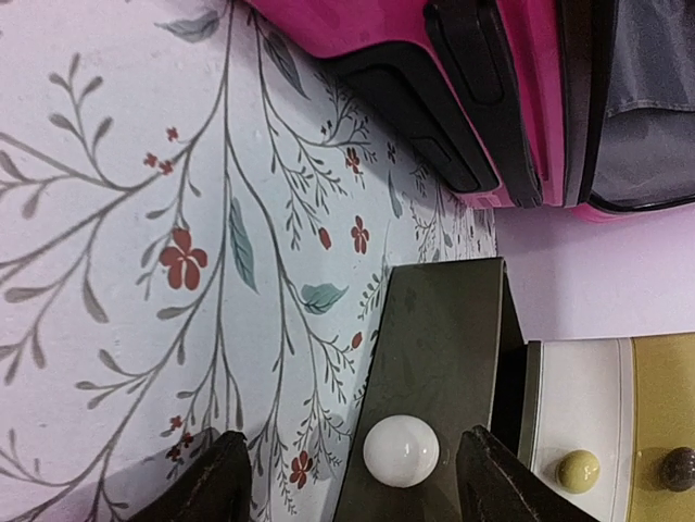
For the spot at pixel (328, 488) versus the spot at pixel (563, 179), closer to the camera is the spot at pixel (328, 488).
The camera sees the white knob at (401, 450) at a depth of 12.1 centimeters.
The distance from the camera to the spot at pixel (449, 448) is 13.0 centimeters.
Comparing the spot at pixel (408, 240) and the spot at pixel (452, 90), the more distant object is the spot at pixel (408, 240).
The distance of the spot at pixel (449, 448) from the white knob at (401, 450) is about 2.3 centimeters.
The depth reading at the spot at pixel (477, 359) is 14.5 centimeters.
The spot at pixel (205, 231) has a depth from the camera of 9.7 centimeters.
